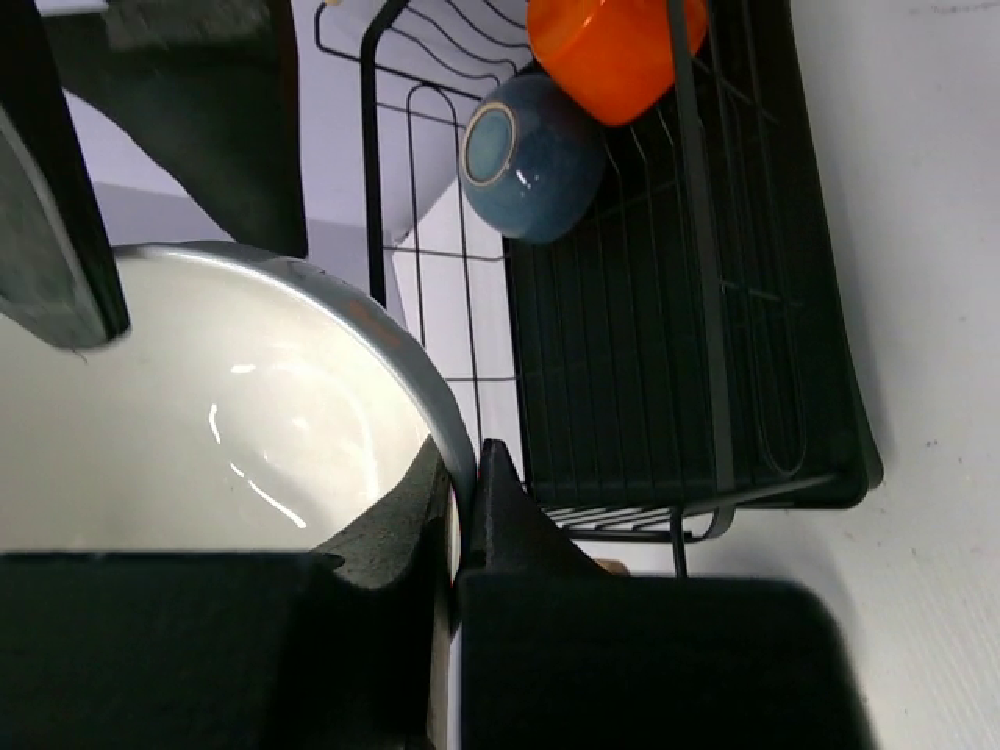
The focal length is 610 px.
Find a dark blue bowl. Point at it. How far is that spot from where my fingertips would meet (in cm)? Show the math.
Where the fingertips would meet: pixel (473, 451), depth ≈ 14.9 cm
Dark blue bowl: pixel (533, 157), depth ≈ 47.2 cm
Forward = object depth - fingertip depth = 47.2 - 14.9 = 32.3 cm
Right of the fingertips ≈ 3.4 cm
Down from the fingertips ≈ -18.9 cm
Distance = √(forward² + right² + down²) = √(32.3² + 3.4² + (-18.9)²) = 37.6 cm
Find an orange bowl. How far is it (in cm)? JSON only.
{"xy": [605, 50], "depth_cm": 39.6}
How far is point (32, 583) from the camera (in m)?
0.033
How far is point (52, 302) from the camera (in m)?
0.102
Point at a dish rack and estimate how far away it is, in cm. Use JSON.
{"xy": [682, 382], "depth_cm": 46.0}
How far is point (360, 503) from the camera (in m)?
0.167
